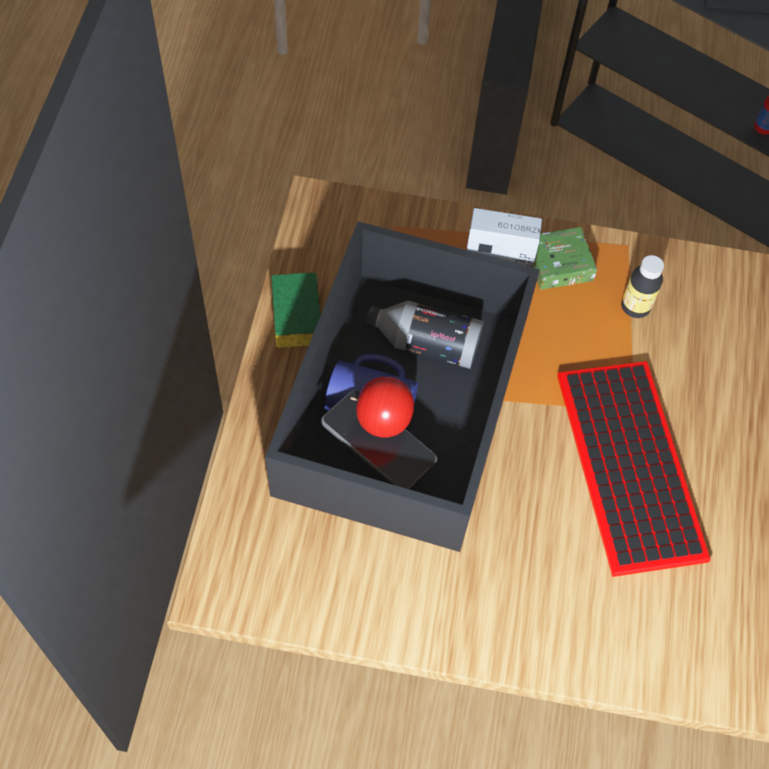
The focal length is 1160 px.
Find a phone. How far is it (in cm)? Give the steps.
Position in the image: (380, 451)
Endpoints: (337, 404), (421, 476)
Apparent size = √((421 − 337)² + (476 − 404)²) = 111 px
True size ≈ 14.6 cm
Depth = focal length × true size ÷ apparent size = 1160 × 14.6 ÷ 111 = 152.6 cm
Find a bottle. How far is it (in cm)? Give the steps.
Position in the image: (643, 287)
Endpoints: (629, 280), (657, 292)
Apparent size = √((657 − 629)² + (292 − 280)²) = 30 px
True size ≈ 4.3 cm
Depth = focal length × true size ÷ apparent size = 1160 × 4.3 ÷ 30 = 166.3 cm
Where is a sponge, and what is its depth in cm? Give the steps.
Position in the image: (295, 308)
Endpoints: (294, 274), (299, 345)
Apparent size = √((299 − 294)² + (345 − 274)²) = 71 px
True size ≈ 10.5 cm
Depth = focal length × true size ÷ apparent size = 1160 × 10.5 ÷ 71 = 171.5 cm
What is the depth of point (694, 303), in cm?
171.1
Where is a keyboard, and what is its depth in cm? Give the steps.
Position in the image: (632, 470)
Endpoints: (605, 366), (661, 569)
Apparent size = √((661 − 605)² + (569 − 366)²) = 211 px
True size ≈ 29.8 cm
Depth = focal length × true size ÷ apparent size = 1160 × 29.8 ÷ 211 = 163.8 cm
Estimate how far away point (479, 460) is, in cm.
143.8
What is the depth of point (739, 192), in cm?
293.1
